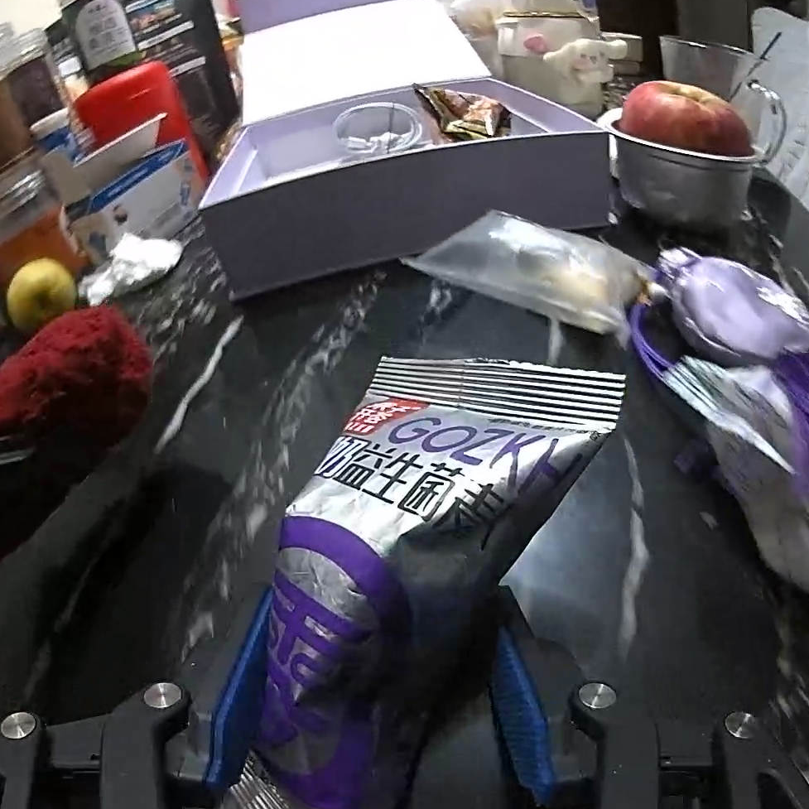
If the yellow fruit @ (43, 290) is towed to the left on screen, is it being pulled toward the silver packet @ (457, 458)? No.
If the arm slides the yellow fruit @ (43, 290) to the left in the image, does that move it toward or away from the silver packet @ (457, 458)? Away from.
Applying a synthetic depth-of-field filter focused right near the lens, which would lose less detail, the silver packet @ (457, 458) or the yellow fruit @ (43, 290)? The silver packet.
